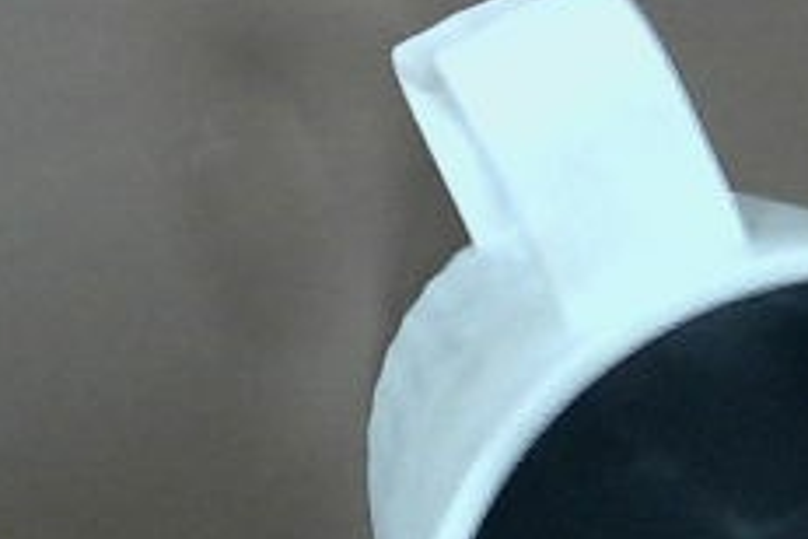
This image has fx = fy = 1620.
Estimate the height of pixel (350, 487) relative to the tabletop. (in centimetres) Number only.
0.0
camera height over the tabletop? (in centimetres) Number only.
21.9
